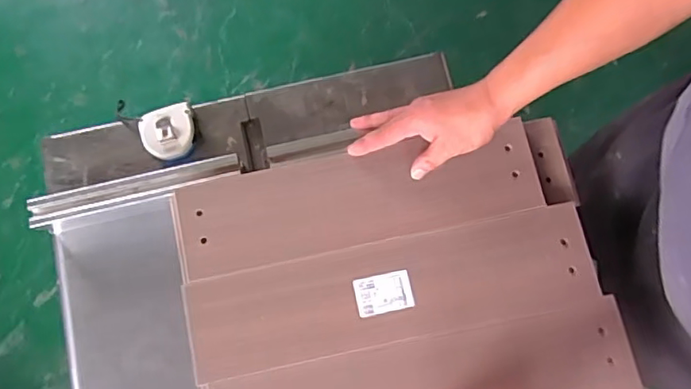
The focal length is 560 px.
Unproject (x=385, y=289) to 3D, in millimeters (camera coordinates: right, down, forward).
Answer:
(45, 106, 624)

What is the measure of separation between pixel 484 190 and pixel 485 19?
142.1 centimetres

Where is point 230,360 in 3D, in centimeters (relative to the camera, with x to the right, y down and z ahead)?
(-12.5, 18.1, 60.8)

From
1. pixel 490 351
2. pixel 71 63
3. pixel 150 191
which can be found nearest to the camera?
pixel 490 351

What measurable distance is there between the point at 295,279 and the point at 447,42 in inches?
56.94

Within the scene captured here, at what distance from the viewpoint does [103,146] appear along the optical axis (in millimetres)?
761

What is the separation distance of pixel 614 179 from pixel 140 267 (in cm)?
61.0

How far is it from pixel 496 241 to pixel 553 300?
88 mm

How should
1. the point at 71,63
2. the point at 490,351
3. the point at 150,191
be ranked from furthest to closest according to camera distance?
the point at 71,63
the point at 150,191
the point at 490,351

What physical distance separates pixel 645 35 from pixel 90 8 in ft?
6.11

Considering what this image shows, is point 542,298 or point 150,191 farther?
point 150,191

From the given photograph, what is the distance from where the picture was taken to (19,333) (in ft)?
5.19

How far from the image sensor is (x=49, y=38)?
1.83 metres

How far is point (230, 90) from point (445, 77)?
115.8cm

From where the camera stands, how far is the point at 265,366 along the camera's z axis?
605 millimetres

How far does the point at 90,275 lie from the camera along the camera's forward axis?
0.72 meters

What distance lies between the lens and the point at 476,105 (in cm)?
59.1

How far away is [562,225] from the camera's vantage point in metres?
0.64

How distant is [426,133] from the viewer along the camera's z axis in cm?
61.6

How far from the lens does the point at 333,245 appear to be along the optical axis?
0.64 m

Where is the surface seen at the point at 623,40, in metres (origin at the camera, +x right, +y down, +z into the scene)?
(0.256, -0.142, 0.514)

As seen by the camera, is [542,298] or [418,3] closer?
[542,298]

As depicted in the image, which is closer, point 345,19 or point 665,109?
point 665,109
